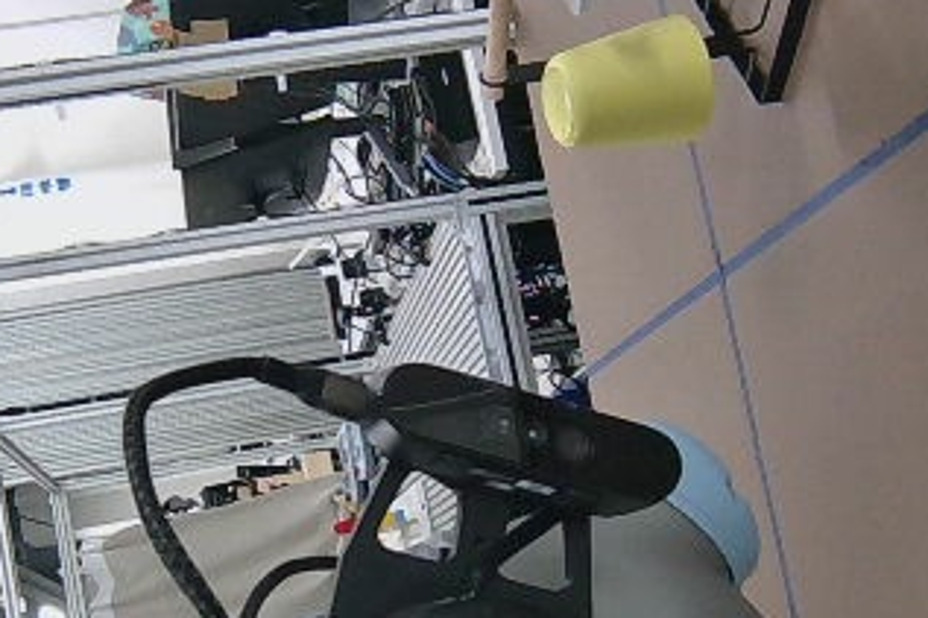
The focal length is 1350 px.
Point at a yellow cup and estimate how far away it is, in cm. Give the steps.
Pixel: (636, 86)
Edges: (542, 88), (711, 75)
Size in pixels = sqrt((711 - 542)**2 + (88 - 75)**2) = 169 px
Physical size ~ 10.0 cm
Depth = focal length * physical size / size in pixels = 1350 * 10.0 / 169 = 79.9 cm
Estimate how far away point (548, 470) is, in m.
0.38
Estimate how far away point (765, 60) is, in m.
0.88
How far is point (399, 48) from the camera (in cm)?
140.8
